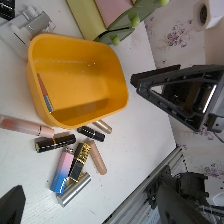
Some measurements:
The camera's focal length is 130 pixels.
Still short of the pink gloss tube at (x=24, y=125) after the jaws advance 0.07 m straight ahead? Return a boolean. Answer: True
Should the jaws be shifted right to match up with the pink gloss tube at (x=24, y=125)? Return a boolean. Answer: False
